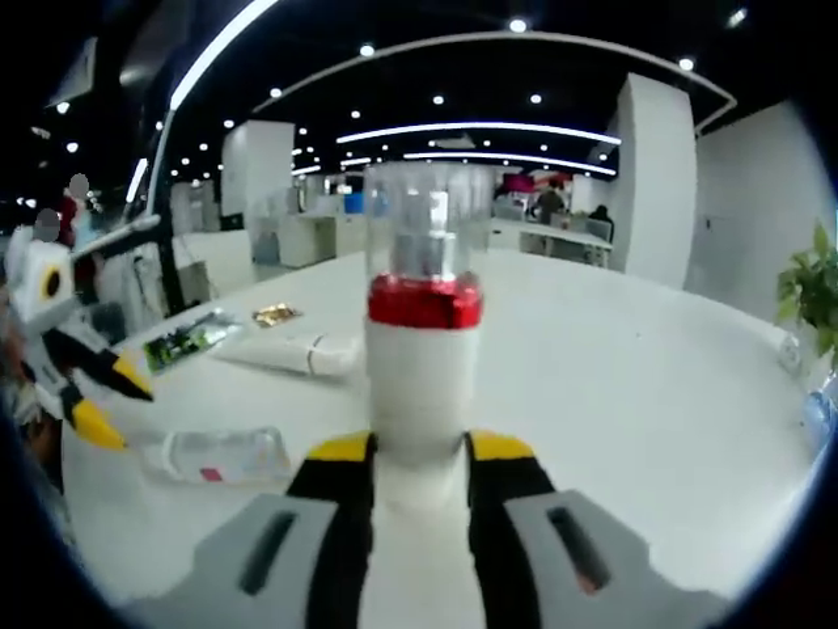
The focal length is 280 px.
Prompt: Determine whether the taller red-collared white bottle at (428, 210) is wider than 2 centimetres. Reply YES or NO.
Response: YES

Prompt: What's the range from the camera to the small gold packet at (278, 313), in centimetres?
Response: In this image, the depth of the small gold packet at (278, 313) is roughly 38.6 centimetres.

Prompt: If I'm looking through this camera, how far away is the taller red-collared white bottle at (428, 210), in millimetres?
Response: Relative to the camera, the taller red-collared white bottle at (428, 210) sits at a depth of 67 millimetres.

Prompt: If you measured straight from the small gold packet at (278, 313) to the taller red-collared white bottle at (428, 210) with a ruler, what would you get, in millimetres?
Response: The straight-line distance between the small gold packet at (278, 313) and the taller red-collared white bottle at (428, 210) is 391 millimetres.

